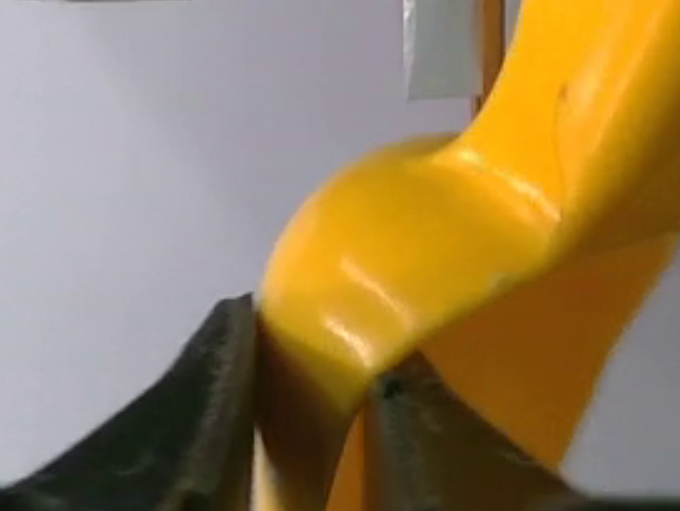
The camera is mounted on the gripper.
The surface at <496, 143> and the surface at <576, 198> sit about 1.3 cm from each other.
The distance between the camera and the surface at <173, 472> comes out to 8.4 cm.
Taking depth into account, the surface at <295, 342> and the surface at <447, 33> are 34.9 cm apart.
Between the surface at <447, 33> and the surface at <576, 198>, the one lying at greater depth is the surface at <447, 33>.
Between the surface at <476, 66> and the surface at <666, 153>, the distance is 36.2 cm.
